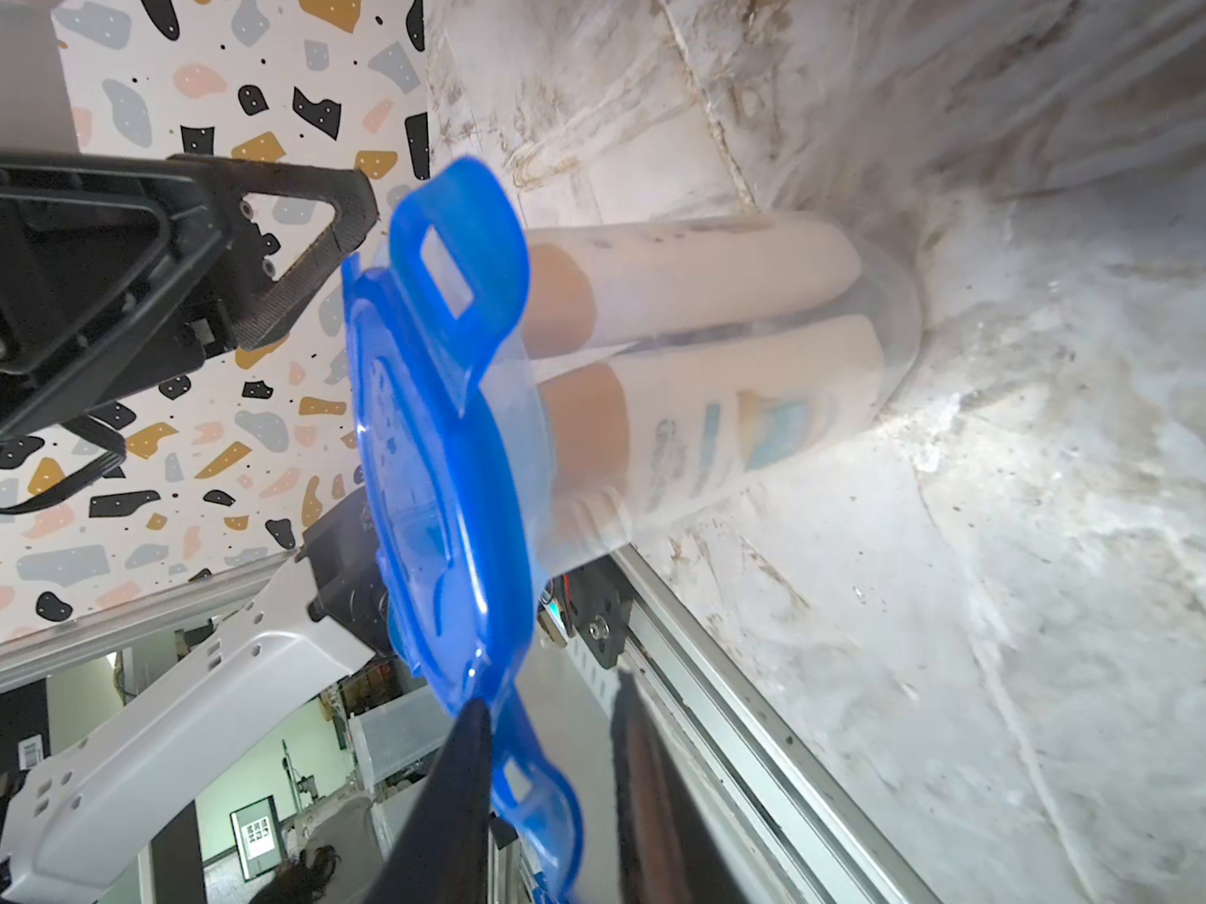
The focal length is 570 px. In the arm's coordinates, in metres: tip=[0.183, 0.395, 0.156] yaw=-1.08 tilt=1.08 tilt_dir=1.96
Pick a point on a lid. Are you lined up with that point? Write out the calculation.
Lid: pixel (436, 307)
Going straight down, the gripper lands at: (1002, 510)
Gap right in the image ≈ -0.018 m
Gap up in the image ≈ 0.063 m
Image right, in the arm's axes = (cos(yaw), sin(yaw)) = (cos(-1.08), sin(-1.08)) = (0.471, -0.882)
Image up, in the arm's axes = (-sin(yaw), cos(yaw)) = (0.882, 0.471)
Move = gap right × image right + gap up × image up = -0.018 × (0.471, -0.882) + 0.063 × (0.882, 0.471) = (0.047, 0.046) m
Goal = tip + move = (0.183, 0.395) + (0.047, 0.046) = (0.230, 0.441) m
Length of the move = √(0.047² + 0.046²) = 0.066 m
Lined up (within 0.02 m)? 0.066 ≥ 0.02, so no
